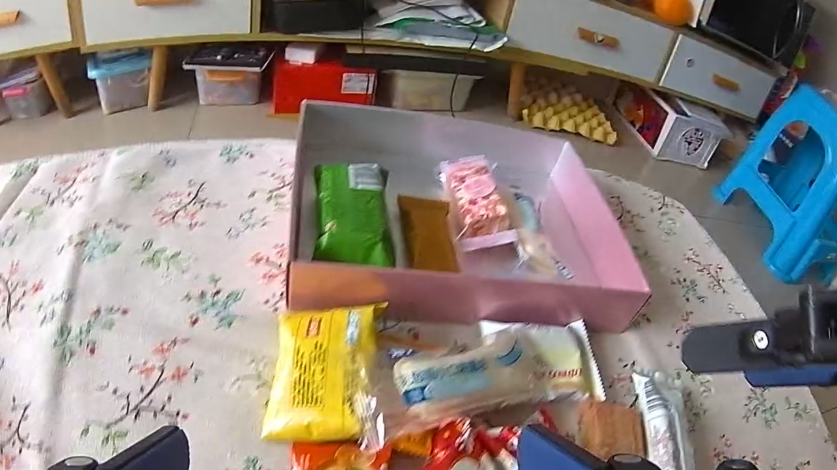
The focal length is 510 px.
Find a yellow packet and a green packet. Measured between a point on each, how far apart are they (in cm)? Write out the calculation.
Yellow packet: pixel (320, 374), depth ≈ 26.2 cm
Green packet: pixel (351, 216), depth ≈ 31.4 cm
Difference across the image ≈ 9.2 cm
Depth difference = 31.4 − 26.2 = 5.2 cm
Straight-line distance = √(difference across the image² + depth difference²) = √(9.2² + 5.2²) = 10.6 cm
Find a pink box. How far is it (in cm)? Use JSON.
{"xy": [467, 295], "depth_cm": 31.0}
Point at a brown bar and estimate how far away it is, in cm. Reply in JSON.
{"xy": [429, 233], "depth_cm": 36.4}
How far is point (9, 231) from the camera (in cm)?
33.5
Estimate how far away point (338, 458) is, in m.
0.250
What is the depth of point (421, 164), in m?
0.442
